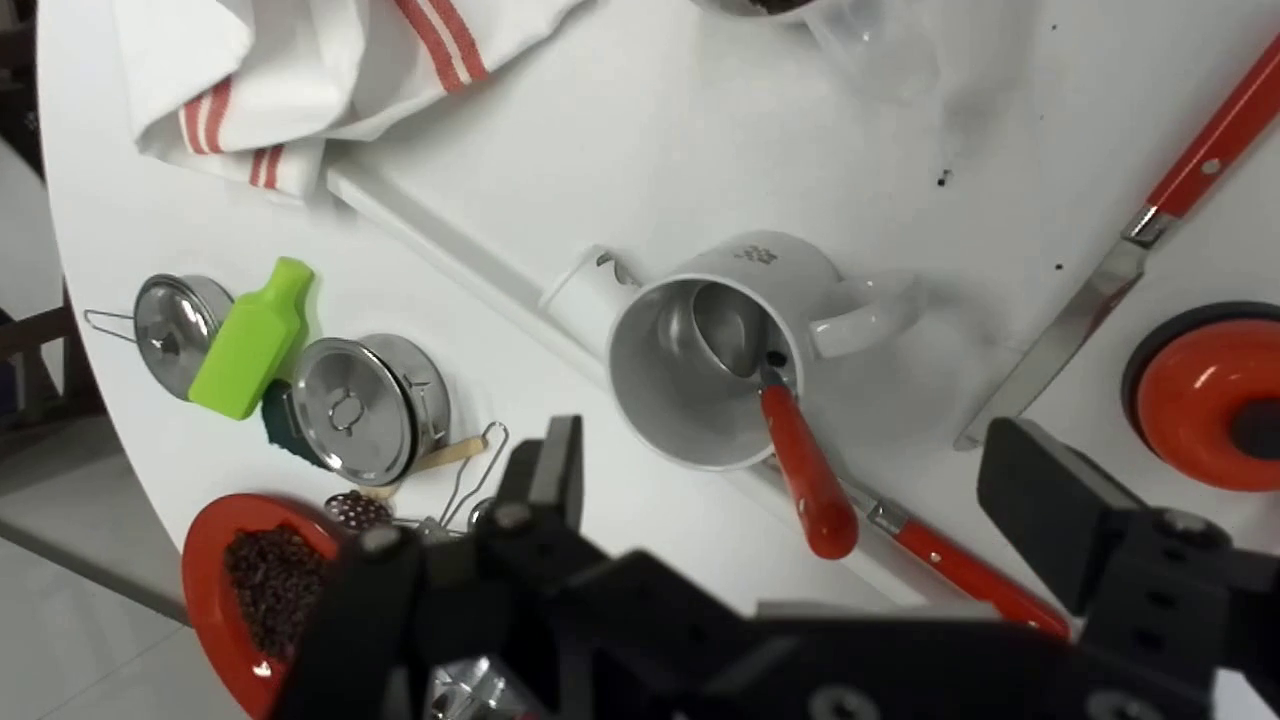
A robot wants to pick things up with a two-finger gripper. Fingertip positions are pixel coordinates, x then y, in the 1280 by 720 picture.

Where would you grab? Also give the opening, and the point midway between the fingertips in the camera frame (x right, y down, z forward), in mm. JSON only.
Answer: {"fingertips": [[698, 253], [769, 467]], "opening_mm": 90, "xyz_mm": [38, 1, 287]}

